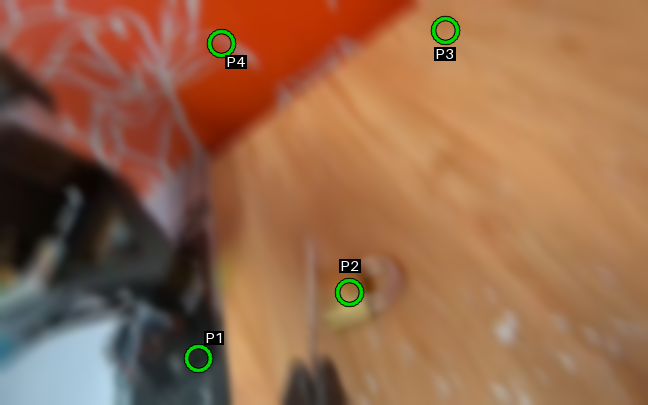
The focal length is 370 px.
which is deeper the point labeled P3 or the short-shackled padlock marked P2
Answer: the point labeled P3
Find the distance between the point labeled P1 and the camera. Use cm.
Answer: roughly 39.4 cm
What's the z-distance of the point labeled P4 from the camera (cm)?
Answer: roughly 60.6 cm
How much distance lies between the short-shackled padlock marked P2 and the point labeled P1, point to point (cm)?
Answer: roughly 17.9 cm
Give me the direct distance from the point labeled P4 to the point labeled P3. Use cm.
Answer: roughly 36.0 cm
